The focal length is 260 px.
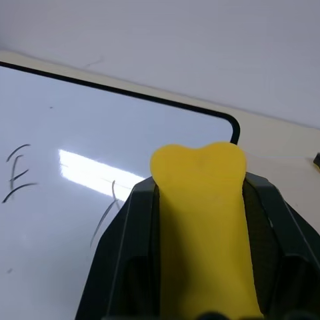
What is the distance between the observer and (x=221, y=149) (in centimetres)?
9.8

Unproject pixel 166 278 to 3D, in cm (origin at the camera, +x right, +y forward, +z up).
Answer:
(0.2, 7.9, -3.6)

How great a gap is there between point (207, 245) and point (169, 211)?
0.63 inches

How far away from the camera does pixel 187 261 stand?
80 millimetres

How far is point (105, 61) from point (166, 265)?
739 millimetres

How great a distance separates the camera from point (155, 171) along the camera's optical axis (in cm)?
9.4

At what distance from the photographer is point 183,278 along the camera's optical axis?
0.08 m

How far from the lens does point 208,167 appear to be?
0.308 ft

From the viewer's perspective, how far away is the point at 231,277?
0.253 feet

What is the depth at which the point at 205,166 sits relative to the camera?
9.4 cm

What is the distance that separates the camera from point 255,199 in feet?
0.26

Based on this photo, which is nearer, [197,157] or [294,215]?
[294,215]

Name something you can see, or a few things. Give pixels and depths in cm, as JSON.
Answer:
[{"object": "eraser", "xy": [205, 221], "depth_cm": 8.5}]

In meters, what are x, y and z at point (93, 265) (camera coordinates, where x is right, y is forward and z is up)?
(-0.016, 0.062, -0.025)

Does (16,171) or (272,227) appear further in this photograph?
(16,171)

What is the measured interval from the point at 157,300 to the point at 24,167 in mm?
178
